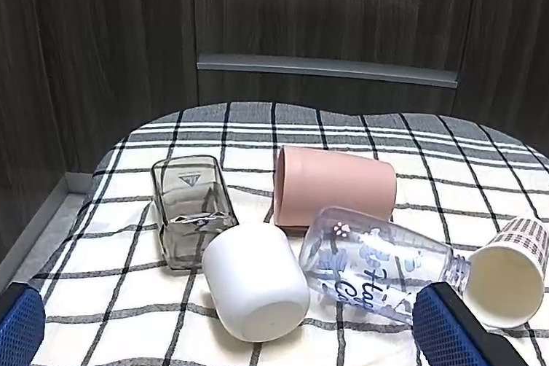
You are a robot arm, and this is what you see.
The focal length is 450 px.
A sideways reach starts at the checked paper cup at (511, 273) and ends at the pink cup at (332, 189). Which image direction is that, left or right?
Left.
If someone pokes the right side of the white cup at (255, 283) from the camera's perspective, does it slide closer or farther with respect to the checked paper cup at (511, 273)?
Farther.
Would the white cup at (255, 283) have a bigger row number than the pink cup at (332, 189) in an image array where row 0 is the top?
Yes.
